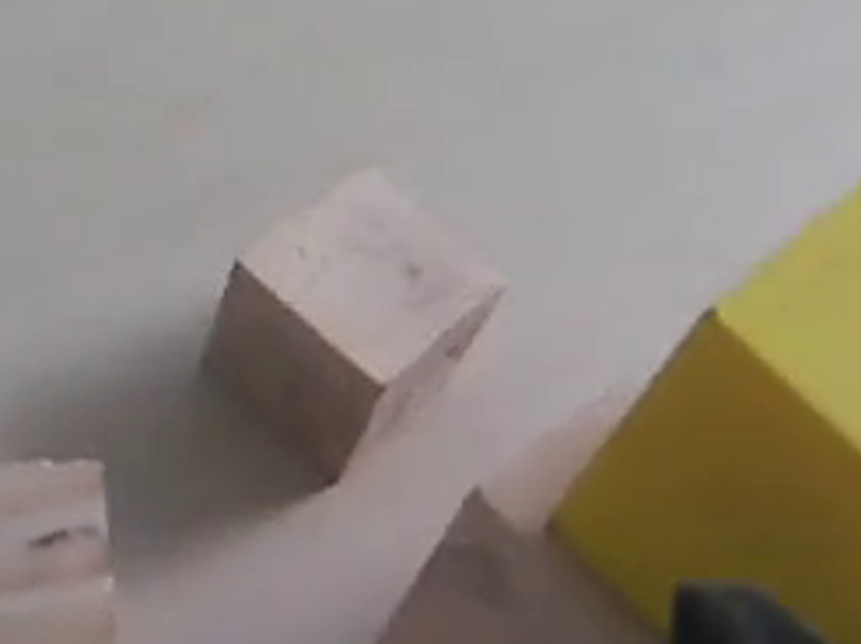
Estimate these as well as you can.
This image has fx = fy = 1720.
[request] Depth reading at the small wooden cube at pixel (351, 309)? Roughly is fine. Reply in plain English.
[reply] It's roughly 320 millimetres from the lens.
[request] How wide do my fingers need to spread to hold the small wooden cube at pixel (351, 309)? Roughly is fine. Reply in plain English.
[reply] Somewhere near 50 millimetres.
